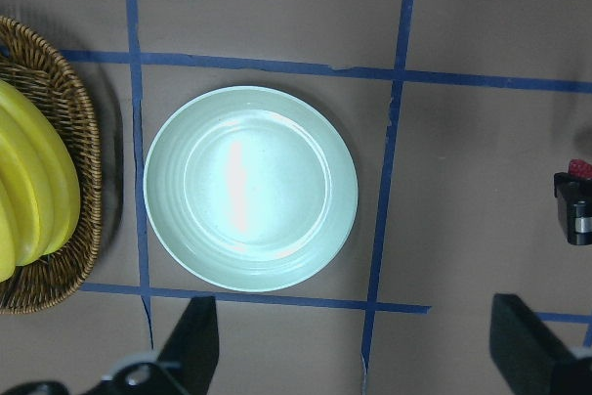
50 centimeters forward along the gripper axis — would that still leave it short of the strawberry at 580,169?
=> no
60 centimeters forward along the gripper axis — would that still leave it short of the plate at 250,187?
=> no
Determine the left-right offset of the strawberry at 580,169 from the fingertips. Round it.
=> right: 19 centimeters
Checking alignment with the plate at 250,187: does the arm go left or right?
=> left
